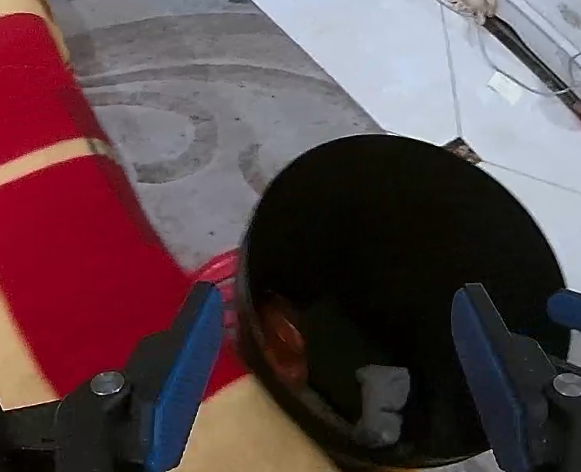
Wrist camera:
measured depth of the spot at pixel (579, 10)	111 cm
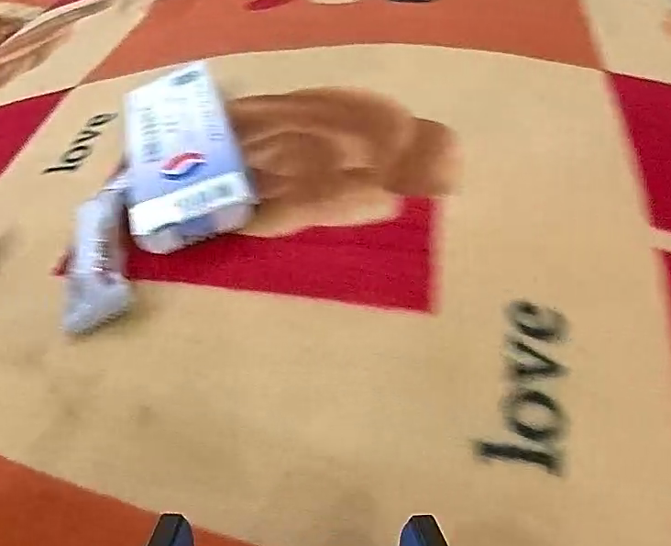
measured depth of the spot at pixel (457, 83)	27 cm
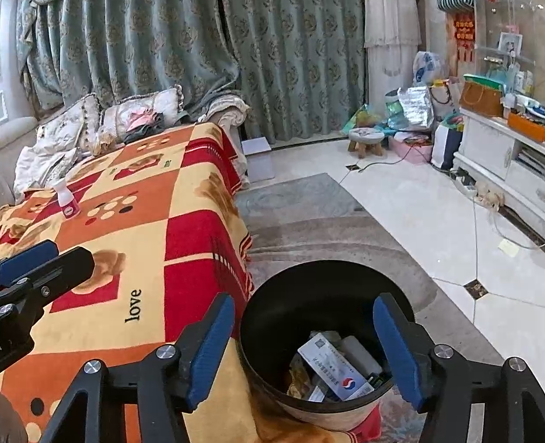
measured depth of the spot at pixel (404, 222)	113 cm
